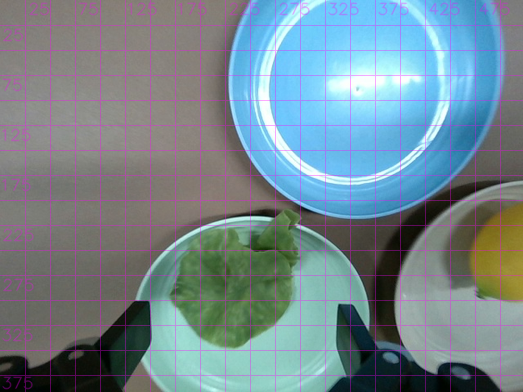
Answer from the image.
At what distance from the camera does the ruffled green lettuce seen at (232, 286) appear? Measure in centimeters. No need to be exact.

roughly 27 cm

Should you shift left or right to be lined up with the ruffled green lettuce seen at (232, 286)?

left

